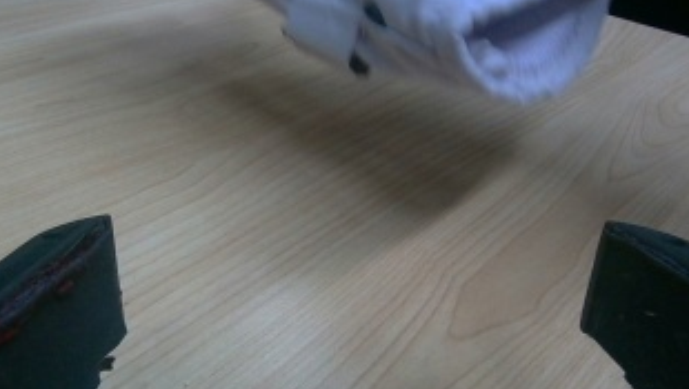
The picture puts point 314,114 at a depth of 10.1 in.
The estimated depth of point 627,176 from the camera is 9.2 in.
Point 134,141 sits 8.7 in from the camera.
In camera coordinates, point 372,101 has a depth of 10.7 in.
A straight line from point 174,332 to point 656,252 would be 4.9 in long.
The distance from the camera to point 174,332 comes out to 5.6 in.
